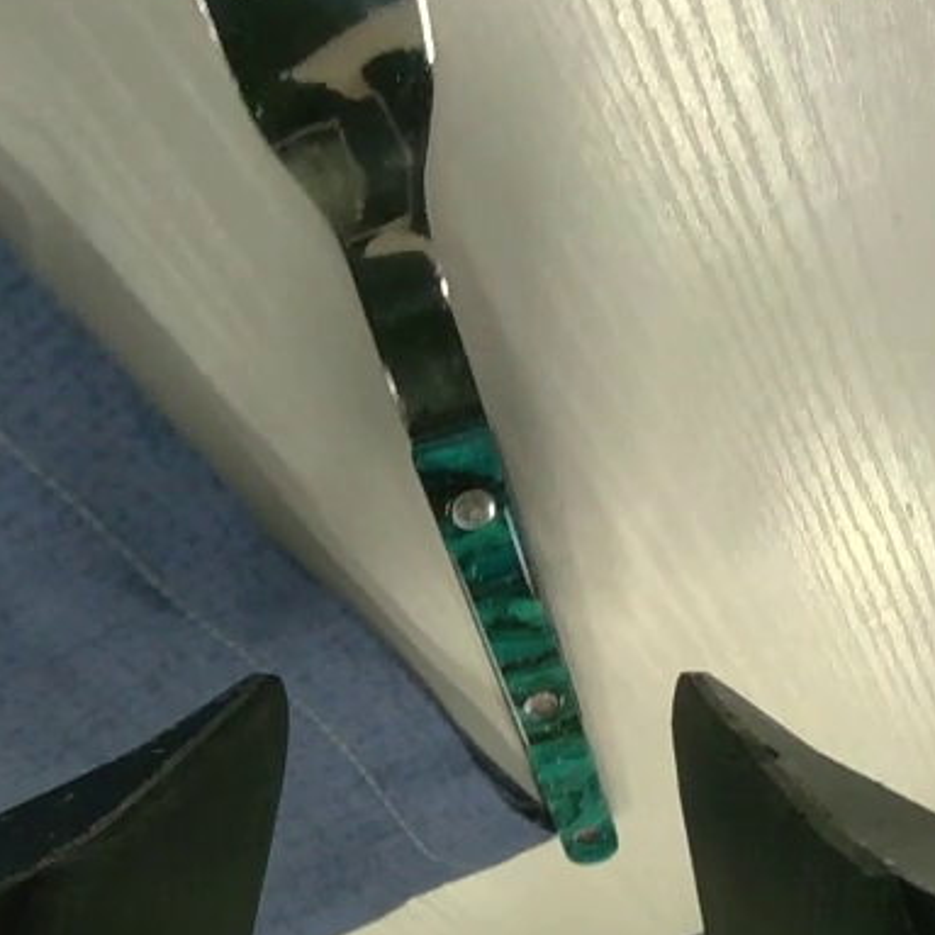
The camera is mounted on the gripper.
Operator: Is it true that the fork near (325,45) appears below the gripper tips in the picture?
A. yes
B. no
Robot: B. no
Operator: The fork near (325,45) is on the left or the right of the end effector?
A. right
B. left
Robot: B. left
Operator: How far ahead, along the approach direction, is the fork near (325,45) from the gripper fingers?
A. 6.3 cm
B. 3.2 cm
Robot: B. 3.2 cm
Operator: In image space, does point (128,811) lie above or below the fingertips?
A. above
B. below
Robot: B. below
